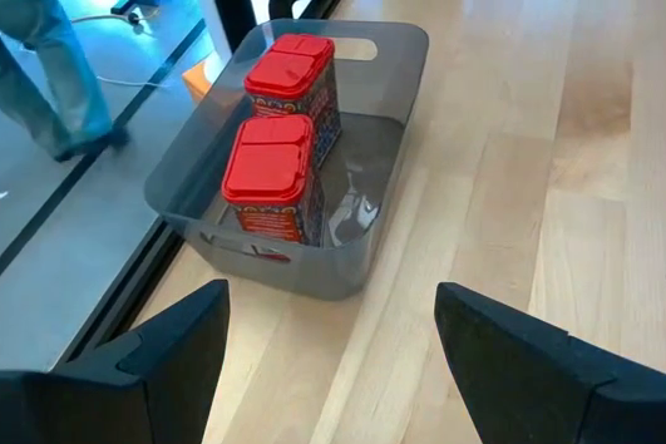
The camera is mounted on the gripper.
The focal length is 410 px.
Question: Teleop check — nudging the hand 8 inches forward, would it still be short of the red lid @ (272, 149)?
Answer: No.

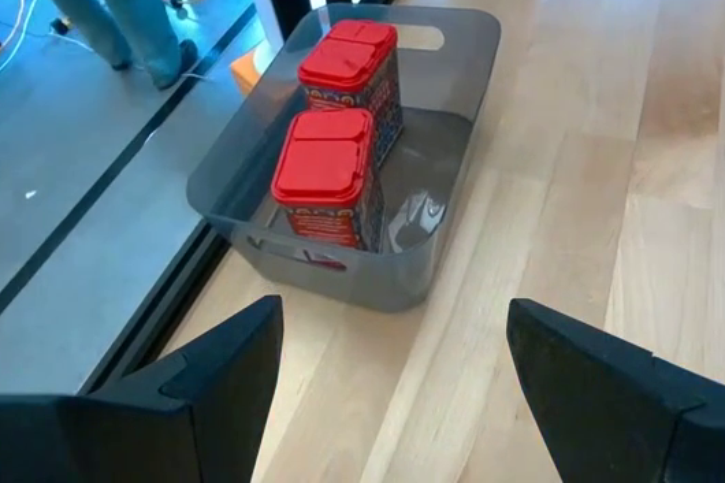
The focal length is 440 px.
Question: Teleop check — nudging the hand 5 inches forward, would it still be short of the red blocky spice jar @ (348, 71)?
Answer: Yes.

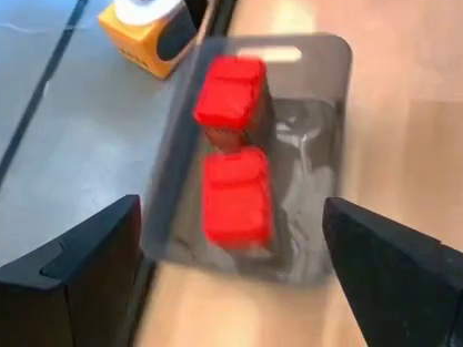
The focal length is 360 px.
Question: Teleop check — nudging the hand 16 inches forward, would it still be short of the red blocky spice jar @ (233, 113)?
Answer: No.

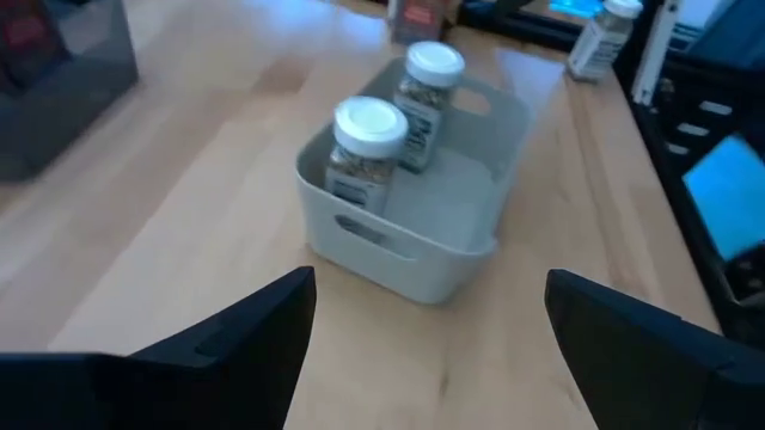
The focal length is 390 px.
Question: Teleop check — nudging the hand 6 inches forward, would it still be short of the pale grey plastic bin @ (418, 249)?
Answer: No.

